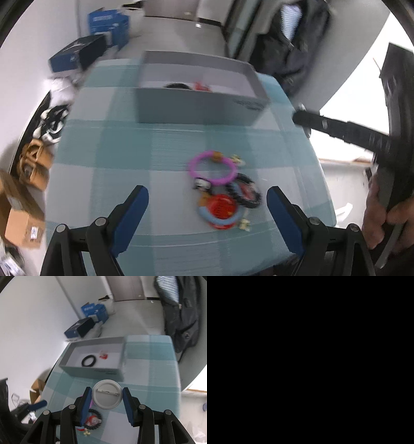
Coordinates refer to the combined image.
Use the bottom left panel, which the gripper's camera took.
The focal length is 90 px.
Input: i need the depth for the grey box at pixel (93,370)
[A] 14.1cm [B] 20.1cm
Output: [B]
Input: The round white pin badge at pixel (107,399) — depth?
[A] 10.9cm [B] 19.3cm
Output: [A]
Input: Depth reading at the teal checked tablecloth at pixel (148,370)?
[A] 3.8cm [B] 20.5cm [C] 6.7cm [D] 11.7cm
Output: [B]
